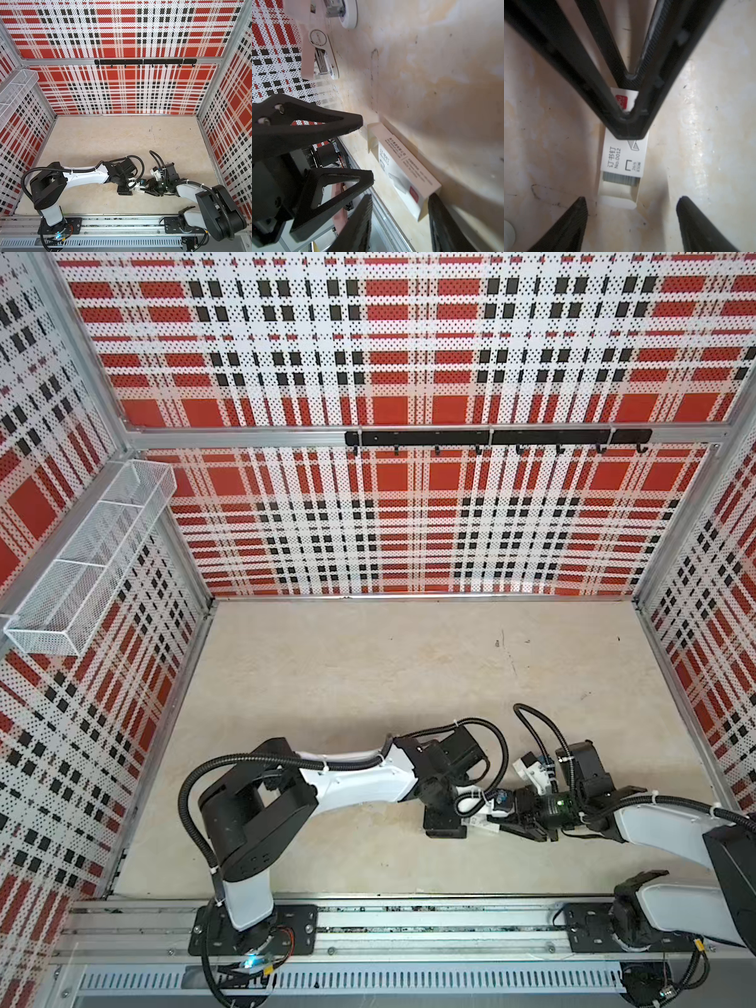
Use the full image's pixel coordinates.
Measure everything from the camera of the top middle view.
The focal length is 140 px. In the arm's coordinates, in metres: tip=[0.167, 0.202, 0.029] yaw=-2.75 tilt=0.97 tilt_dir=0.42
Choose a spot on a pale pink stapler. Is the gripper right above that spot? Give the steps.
Pale pink stapler: pixel (322, 59)
Where the gripper would land: (406, 196)
Error right in the image: about -0.205 m
Error up in the image: about 0.069 m
Image right, in the arm's axes = (cos(yaw), sin(yaw)) = (cos(-2.75), sin(-2.75)) = (-0.924, -0.382)
Image up, in the arm's axes = (-sin(yaw), cos(yaw)) = (0.382, -0.924)
Move = error right * image right + error up * image up = -0.205 * (-0.924, -0.382) + 0.069 * (0.382, -0.924) = (0.216, 0.015) m
New position = tip + move = (0.167, 0.202) + (0.216, 0.015) = (0.383, 0.217) m
Distance to move = sqrt(0.216^2 + 0.015^2) = 0.217 m
Lined up (within 0.02 m)? 0.217 >= 0.02, so no
